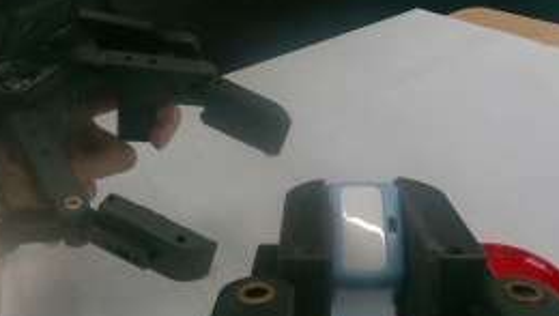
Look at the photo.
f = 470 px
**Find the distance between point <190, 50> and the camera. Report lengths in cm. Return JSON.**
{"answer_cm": 22.1}

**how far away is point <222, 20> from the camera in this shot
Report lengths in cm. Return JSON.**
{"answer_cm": 114.0}

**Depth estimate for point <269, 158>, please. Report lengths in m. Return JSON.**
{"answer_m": 0.367}

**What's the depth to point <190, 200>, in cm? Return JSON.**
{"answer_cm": 33.8}

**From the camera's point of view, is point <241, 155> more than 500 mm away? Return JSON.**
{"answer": false}

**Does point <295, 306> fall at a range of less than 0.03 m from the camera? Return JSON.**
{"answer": false}

